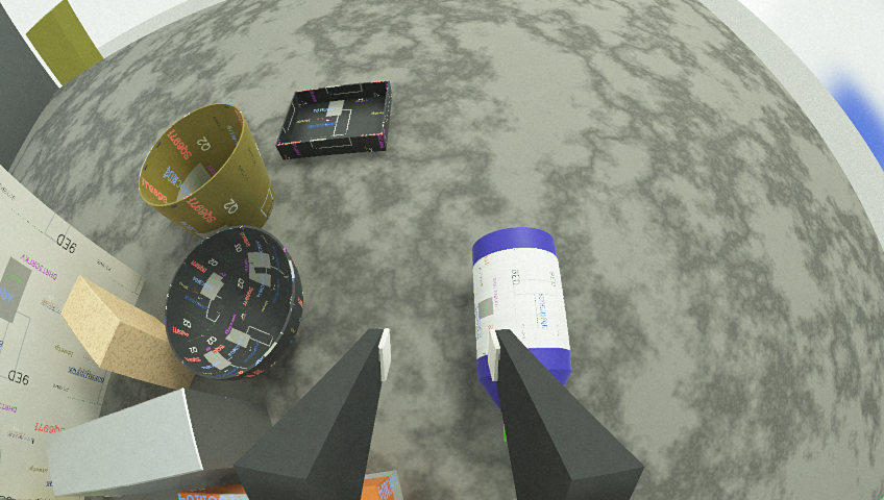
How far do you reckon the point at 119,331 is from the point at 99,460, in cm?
9cm.

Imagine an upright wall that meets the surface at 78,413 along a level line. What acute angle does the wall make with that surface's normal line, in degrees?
90 degrees.

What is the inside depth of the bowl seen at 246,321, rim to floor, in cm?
5cm.

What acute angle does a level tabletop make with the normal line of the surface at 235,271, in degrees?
41 degrees.

